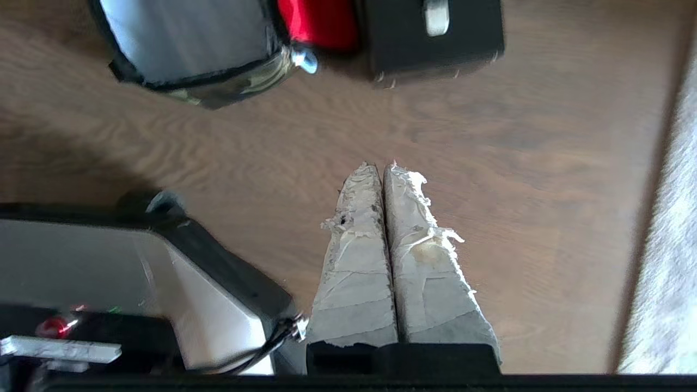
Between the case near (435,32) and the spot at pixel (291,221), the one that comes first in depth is the case near (435,32).
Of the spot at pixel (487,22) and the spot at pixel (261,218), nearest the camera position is the spot at pixel (487,22).
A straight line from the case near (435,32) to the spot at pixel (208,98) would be 324 mm long.
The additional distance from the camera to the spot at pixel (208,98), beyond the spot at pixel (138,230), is 145 mm.
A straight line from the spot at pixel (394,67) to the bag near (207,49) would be 244 mm long.
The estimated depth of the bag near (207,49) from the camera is 452 mm.
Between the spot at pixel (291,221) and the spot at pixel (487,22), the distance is 418 mm.
